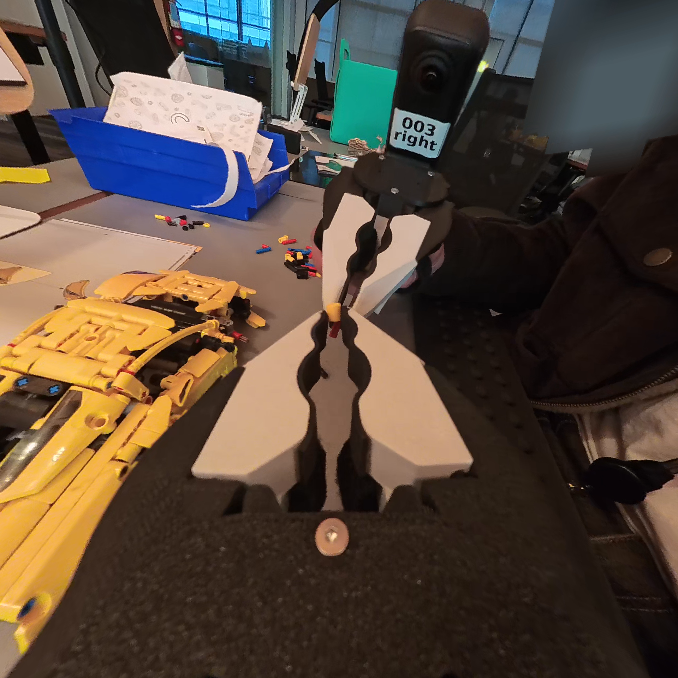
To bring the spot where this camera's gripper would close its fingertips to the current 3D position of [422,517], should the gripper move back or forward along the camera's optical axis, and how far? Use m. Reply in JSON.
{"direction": "back", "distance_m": 0.100}

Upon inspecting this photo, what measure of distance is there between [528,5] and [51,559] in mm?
7449

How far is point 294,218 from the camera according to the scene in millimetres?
520

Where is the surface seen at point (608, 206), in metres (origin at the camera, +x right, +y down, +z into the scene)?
(0.242, -0.119, 0.255)

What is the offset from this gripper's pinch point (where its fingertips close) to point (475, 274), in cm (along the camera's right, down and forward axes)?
(15.5, -5.9, 17.0)

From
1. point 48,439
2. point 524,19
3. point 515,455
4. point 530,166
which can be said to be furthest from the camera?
point 524,19

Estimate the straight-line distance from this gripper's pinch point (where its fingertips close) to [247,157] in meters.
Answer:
0.439

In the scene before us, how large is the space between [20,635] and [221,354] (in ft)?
0.481

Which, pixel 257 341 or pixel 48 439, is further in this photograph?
pixel 257 341

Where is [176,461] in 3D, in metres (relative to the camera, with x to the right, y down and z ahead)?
(-0.038, 0.028, 0.066)

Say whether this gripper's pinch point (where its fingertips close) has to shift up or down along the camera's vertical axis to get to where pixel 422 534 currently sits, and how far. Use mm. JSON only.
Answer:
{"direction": "down", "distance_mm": 49}

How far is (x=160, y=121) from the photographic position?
0.473m

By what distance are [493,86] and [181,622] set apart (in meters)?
1.507

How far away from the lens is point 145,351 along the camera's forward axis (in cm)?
16.3

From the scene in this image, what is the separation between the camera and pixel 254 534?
50 mm

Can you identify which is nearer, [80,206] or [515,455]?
[515,455]

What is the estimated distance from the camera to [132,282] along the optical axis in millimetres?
239

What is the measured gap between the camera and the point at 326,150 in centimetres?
105.4

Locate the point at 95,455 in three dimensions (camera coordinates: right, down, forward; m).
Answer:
(-0.117, 0.056, 0.136)

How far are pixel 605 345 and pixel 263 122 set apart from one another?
3.800 ft

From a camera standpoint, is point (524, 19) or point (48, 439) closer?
point (48, 439)

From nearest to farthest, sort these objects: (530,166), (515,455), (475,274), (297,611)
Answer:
(297,611) < (515,455) < (475,274) < (530,166)

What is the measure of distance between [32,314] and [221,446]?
26.7 centimetres

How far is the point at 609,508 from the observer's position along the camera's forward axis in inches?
8.91

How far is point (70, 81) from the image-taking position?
1.723ft

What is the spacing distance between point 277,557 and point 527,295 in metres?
0.382

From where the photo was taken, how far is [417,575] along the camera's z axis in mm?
45
